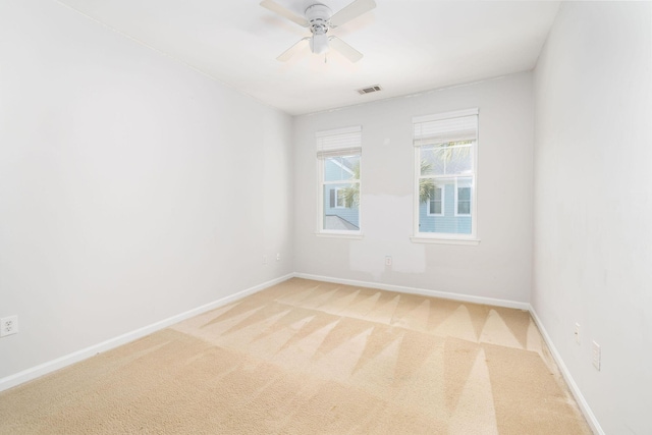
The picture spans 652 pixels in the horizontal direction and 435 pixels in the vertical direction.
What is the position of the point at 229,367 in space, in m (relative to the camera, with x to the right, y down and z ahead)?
(-0.71, 1.10, 2.13)

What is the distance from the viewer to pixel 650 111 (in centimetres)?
108

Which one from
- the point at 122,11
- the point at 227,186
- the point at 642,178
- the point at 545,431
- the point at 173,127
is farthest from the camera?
the point at 227,186

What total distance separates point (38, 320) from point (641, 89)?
3584 mm

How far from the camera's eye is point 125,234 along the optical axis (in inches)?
98.3

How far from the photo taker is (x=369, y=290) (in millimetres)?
3998

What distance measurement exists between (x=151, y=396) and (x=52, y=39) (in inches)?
99.9

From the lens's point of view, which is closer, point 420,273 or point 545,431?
point 545,431

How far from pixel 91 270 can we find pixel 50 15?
1.86 metres

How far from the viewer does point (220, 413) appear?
1.65m

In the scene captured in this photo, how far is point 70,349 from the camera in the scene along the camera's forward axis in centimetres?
218

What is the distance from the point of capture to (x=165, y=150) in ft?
9.18

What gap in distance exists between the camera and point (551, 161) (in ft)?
7.80

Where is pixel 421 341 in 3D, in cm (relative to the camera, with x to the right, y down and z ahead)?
(83, 109, 252)

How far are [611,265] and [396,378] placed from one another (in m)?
1.38

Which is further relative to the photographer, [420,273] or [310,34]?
[420,273]

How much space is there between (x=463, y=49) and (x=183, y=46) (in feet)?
8.55

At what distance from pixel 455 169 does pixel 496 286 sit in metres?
1.50

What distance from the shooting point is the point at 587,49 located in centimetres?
166

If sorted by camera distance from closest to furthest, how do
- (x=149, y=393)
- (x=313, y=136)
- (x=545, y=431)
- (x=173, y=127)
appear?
(x=545, y=431) → (x=149, y=393) → (x=173, y=127) → (x=313, y=136)

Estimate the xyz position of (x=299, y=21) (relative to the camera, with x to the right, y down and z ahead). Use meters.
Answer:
(-0.19, -1.41, 2.08)

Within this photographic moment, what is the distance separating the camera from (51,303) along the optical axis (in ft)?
6.79

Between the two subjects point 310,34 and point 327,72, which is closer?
point 310,34
